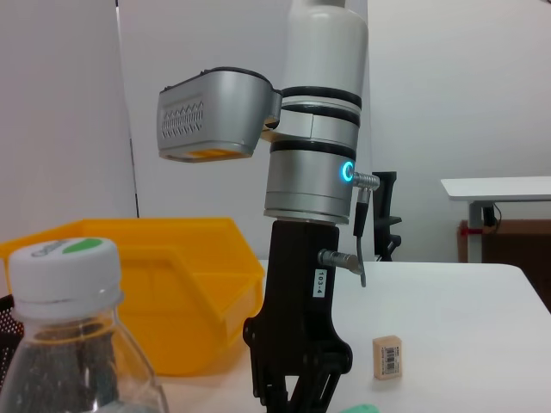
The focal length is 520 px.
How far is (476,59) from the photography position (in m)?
2.467

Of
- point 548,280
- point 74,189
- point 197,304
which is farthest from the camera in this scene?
point 548,280

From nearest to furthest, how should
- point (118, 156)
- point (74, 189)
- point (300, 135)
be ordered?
point (300, 135)
point (74, 189)
point (118, 156)

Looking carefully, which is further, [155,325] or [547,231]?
[547,231]

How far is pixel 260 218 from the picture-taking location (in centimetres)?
85.5

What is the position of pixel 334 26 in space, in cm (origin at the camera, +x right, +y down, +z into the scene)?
(3.8, -10.7, 30.8)

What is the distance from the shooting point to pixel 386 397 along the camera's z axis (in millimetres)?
406

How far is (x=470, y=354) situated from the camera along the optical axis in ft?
1.537

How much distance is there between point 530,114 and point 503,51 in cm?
31.9

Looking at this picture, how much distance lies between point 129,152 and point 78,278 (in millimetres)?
755

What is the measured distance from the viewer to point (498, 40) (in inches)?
95.87

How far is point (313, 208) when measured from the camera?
31.3 cm

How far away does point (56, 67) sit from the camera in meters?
0.697

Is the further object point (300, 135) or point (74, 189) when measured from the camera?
point (74, 189)

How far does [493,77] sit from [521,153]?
385 millimetres

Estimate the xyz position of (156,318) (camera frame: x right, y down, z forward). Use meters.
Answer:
(-0.096, 0.094, 0.448)

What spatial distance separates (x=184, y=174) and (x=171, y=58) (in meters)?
0.184

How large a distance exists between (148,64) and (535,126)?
7.147ft

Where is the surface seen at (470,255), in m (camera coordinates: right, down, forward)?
(0.844, 0.195, 2.224)

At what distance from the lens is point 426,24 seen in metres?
2.481

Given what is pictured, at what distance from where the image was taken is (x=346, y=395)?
412 mm

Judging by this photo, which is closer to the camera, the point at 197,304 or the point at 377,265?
the point at 197,304

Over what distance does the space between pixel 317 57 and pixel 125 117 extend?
0.615 m
